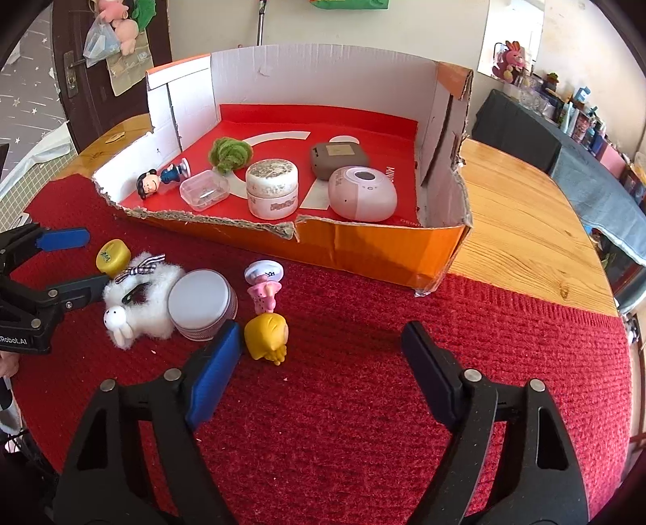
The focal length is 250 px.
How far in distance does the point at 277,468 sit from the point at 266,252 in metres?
0.117

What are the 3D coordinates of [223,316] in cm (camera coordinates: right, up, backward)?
(-4.8, -2.9, -11.4)

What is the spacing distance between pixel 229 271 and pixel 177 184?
12.1 cm

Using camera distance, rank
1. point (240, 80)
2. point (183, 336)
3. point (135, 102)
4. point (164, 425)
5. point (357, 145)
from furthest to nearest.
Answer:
1. point (135, 102)
2. point (240, 80)
3. point (357, 145)
4. point (183, 336)
5. point (164, 425)

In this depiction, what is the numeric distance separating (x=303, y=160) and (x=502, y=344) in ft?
0.719

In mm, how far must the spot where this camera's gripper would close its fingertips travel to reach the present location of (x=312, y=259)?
36

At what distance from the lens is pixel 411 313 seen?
128 mm

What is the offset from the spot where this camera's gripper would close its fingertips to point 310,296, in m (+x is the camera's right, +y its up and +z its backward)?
(-0.007, 0.015, -0.004)

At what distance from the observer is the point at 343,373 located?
10.8 cm

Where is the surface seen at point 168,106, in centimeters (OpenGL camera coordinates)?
(-16.8, 16.6, -19.7)

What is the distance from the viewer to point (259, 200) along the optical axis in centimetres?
15.3

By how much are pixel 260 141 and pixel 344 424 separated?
266 millimetres

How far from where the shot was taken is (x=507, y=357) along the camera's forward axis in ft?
0.351

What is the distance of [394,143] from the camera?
24.6 cm

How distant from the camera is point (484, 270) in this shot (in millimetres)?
152

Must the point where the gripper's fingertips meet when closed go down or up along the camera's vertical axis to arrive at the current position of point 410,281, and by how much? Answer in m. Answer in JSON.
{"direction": "up", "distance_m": 0.023}

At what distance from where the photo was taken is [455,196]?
0.121 meters

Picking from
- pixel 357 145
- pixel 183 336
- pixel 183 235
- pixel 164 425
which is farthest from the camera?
pixel 357 145

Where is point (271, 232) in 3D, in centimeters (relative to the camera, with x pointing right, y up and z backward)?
(-1.9, 1.0, -9.4)

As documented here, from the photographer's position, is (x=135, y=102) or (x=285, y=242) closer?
(x=285, y=242)

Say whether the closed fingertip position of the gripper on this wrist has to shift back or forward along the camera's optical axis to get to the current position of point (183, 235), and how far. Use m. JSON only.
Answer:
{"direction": "forward", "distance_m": 0.030}

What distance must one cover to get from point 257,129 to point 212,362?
0.275 metres

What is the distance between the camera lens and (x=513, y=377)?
0.099m

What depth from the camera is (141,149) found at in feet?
0.605

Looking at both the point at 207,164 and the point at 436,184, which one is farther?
the point at 207,164

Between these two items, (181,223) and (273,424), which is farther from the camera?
(181,223)

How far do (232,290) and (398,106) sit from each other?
0.247 m
